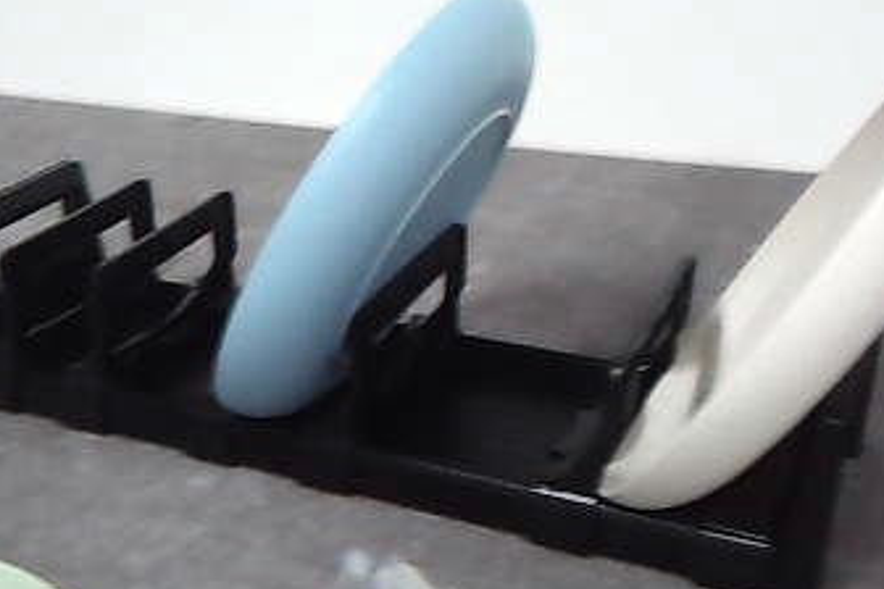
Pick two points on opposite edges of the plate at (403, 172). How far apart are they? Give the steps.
True size ~ 18.0 cm
Edge pixels: (222, 401), (527, 15)
Apparent size = sqrt((527 - 222)**2 + (401 - 15)**2) = 492 px
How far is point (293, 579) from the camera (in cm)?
42.9
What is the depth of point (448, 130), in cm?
39.9
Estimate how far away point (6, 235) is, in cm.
68.0
